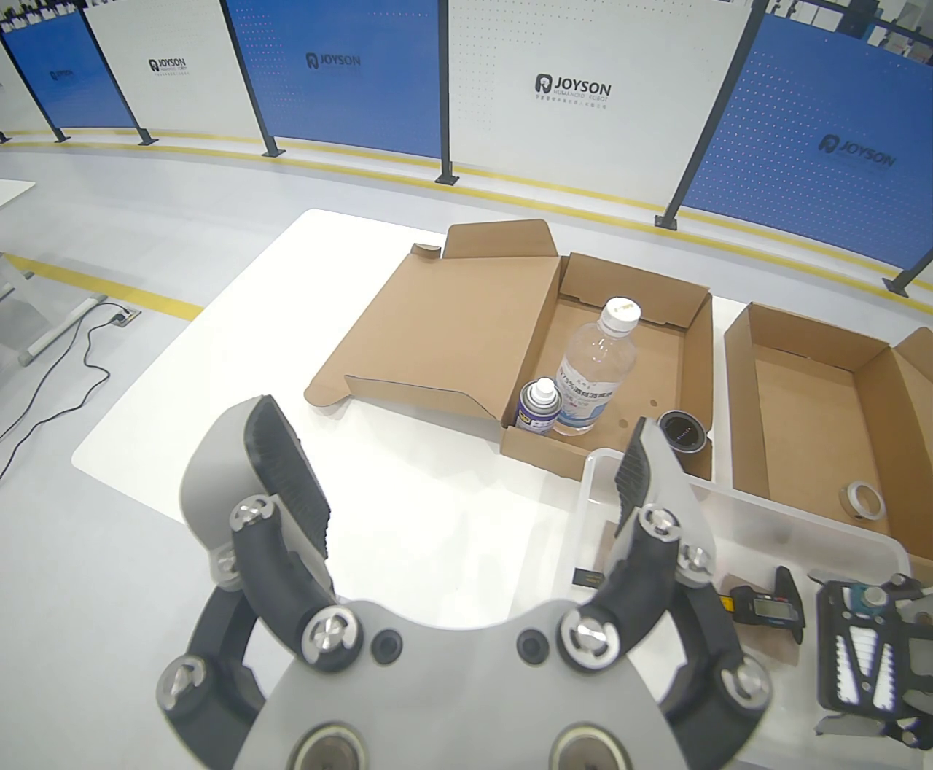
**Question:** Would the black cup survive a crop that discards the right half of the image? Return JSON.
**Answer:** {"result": "no"}

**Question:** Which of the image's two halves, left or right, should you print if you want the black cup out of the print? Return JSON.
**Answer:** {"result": "left"}

